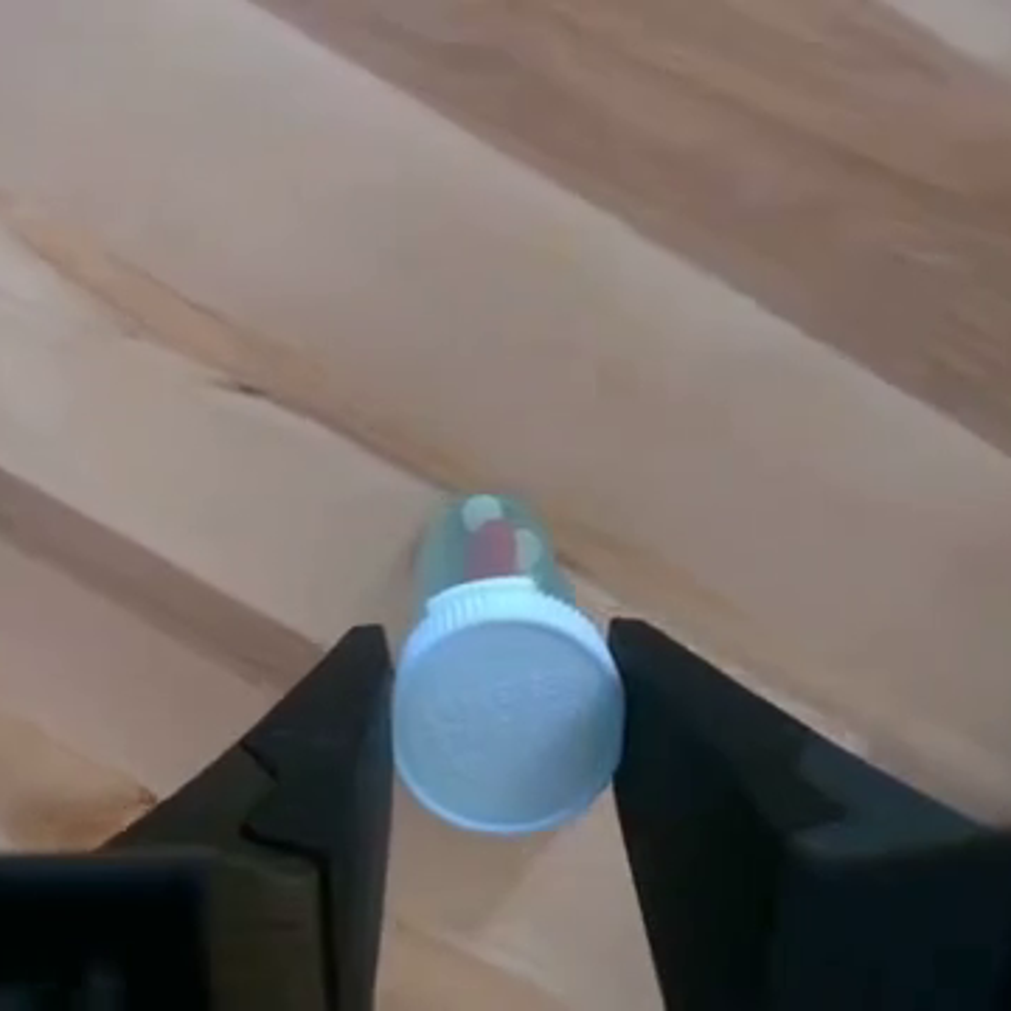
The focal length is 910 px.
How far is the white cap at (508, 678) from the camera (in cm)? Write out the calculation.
Physical size: about 2.7 cm
Endpoints: (508, 577), (508, 832)
Size in pixels = 832 - 577 = 255 px
Distance = focal length * physical size / size in pixels = 910 * 2.7 / 255 = 9.6 cm
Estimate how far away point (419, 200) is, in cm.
14.3
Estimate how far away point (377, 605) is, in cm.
16.2
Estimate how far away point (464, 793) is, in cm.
9.5
